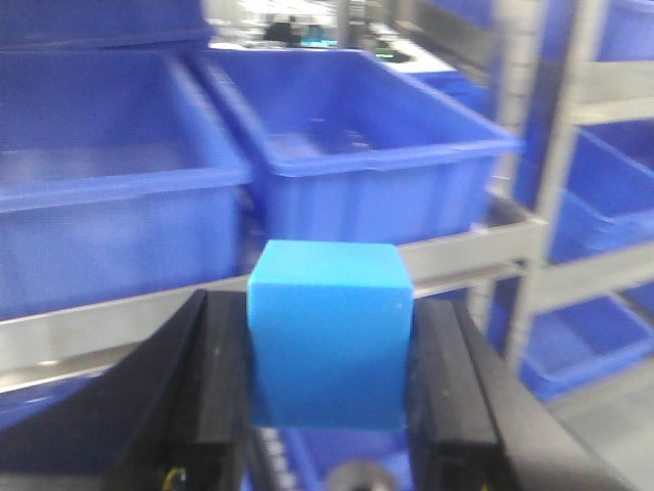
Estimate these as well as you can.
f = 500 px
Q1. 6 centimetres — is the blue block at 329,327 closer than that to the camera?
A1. no

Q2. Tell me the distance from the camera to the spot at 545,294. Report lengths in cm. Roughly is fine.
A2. 107 centimetres or so.

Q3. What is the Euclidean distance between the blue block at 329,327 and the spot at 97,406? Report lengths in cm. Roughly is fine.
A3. I get 5 centimetres.

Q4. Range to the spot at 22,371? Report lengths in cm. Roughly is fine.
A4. About 56 centimetres.

